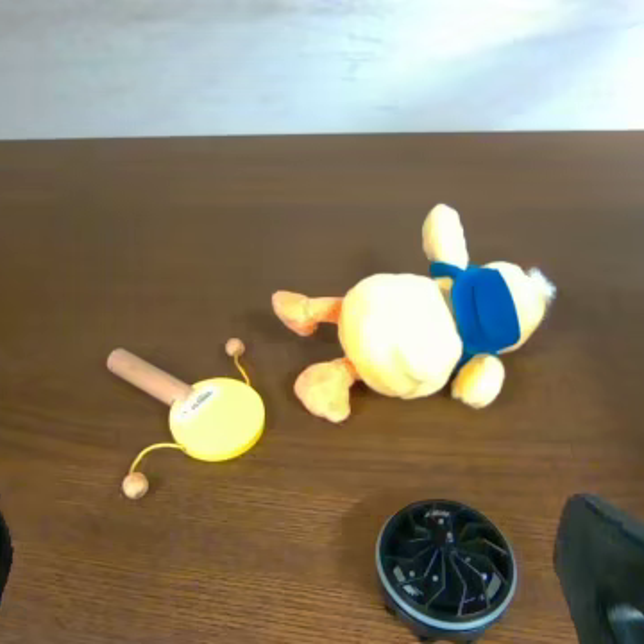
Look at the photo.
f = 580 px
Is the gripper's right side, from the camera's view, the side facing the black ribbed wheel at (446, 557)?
yes
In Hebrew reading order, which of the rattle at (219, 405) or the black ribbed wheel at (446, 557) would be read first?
the black ribbed wheel
